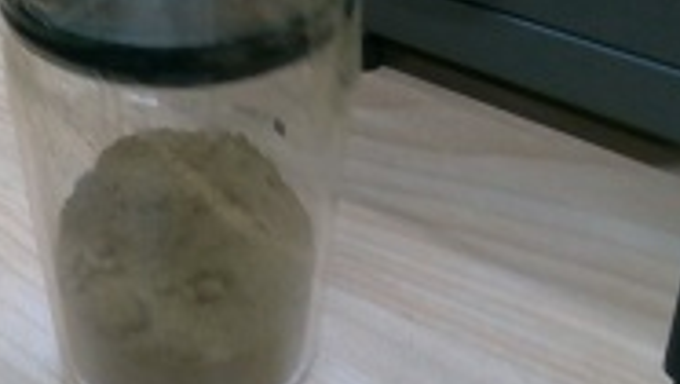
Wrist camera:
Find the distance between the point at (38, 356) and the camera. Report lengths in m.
Looks like 0.162 m.
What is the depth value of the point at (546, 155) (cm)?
23.7 cm or so.
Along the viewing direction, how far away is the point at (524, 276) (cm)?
Looks like 20.0 cm.
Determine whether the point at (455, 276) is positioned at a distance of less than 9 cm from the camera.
no
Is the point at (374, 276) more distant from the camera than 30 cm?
no
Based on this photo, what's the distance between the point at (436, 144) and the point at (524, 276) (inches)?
That's roughly 2.0 in.
